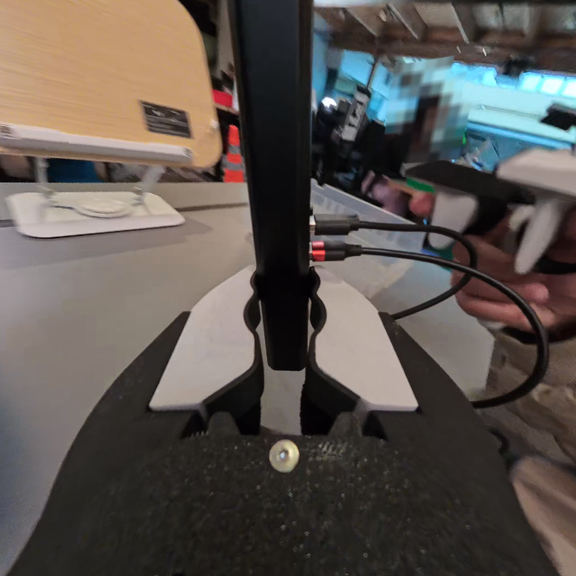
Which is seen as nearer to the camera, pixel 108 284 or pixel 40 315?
pixel 40 315

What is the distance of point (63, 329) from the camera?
0.233 metres

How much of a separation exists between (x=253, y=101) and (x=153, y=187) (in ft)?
2.022

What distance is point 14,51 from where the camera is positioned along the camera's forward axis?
257 millimetres

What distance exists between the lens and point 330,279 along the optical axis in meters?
0.113

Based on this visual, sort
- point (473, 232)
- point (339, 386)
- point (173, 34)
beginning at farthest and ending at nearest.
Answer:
point (173, 34) > point (473, 232) > point (339, 386)

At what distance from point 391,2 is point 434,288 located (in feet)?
16.594

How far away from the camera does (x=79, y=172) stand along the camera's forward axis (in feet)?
5.694

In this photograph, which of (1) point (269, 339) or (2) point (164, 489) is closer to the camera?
(2) point (164, 489)

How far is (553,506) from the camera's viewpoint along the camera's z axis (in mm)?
209

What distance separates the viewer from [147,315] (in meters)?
0.271

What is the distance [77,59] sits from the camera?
292 mm

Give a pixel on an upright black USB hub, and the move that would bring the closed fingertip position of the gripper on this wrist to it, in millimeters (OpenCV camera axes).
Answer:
(274, 156), offset (-3, -35, -61)

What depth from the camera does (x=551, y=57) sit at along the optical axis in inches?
166.92

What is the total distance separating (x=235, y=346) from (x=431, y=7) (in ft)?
23.403

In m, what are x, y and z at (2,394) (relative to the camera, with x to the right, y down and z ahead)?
(-0.212, 0.079, 0.180)

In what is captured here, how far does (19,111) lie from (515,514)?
462 millimetres

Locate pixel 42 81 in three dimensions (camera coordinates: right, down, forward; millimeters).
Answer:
(-277, -233, 273)

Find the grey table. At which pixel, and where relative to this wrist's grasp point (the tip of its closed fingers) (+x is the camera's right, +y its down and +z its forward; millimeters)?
(109, 296), offset (-205, 19, 136)
